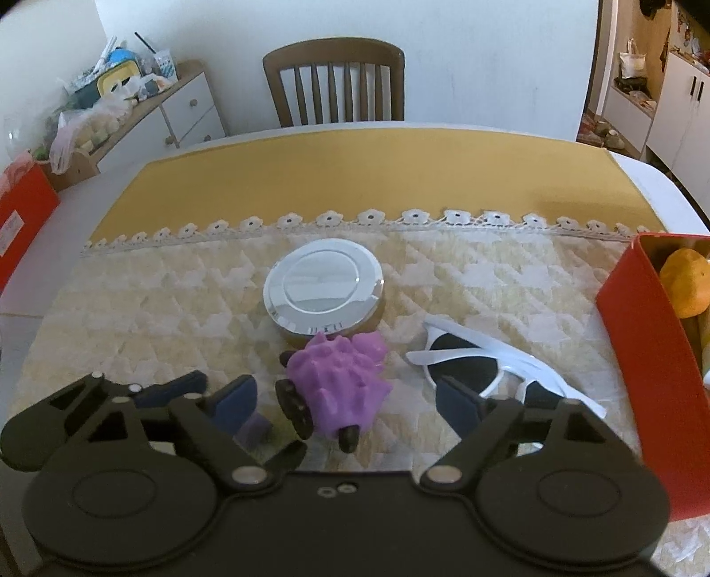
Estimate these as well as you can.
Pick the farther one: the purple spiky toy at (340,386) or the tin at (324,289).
the tin
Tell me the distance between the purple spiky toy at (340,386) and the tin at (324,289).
approximately 7.2 centimetres
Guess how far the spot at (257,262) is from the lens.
approximately 25.2 centimetres
